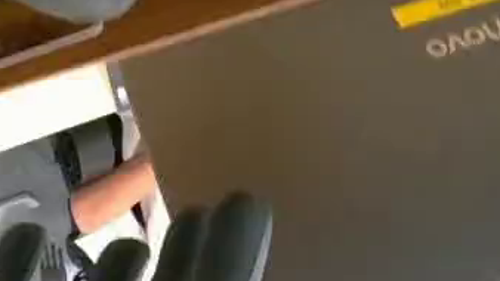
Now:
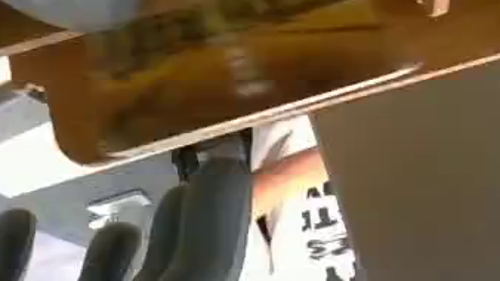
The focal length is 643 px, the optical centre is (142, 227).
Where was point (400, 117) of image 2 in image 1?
[200, 90]
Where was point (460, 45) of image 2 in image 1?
[188, 18]
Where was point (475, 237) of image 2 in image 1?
[261, 185]
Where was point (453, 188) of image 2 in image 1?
[243, 146]
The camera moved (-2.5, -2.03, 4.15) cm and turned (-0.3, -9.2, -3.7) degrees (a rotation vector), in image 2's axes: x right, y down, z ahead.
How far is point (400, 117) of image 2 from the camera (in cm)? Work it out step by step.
Same point in image 1: (200, 90)
Lens distortion: small
With the camera's turn undone = (200, 90) rotated by (0.3, 9.2, 3.7) degrees = (316, 90)
Disparity in x = 316 - 400 = -84 px
Pixels from centre = 316 - 142 = 174 px
Depth = (focal length × move right - pixels from centre × move ahead) / disparity = (643 × (-2.5) - 174 × 4.15) / (-84) = (-1607.5 - 722.1) / (-84) = -2329.6 / (-84) = 27.7 cm
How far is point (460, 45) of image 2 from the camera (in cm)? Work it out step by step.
Same point in image 1: (188, 18)
Lens distortion: small
With the camera's turn undone = (188, 18) rotated by (0.3, 9.2, 3.7) degrees = (308, 16)
Disparity in x = 308 - 460 = -152 px
Pixels from centre = 308 - 142 = 166 px
Depth = (focal length × move right - pixels from centre × move ahead) / disparity = (643 × (-2.5) - 166 × 4.15) / (-152) = (-1607.5 - 688.9) / (-152) = -2296.4 / (-152) = 15.1 cm
